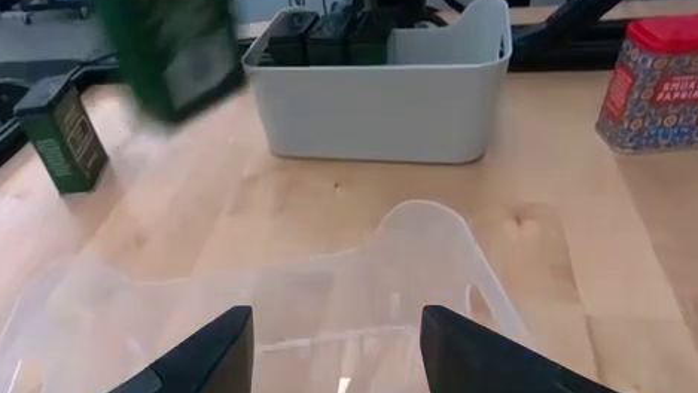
- Swinging the camera right or left would put the box @ (49,110) farther from the centre of view. Which is it?
- right
- A hand reaching in from which edge of the photo is more likely to knock the box @ (49,110), left or right?
- left
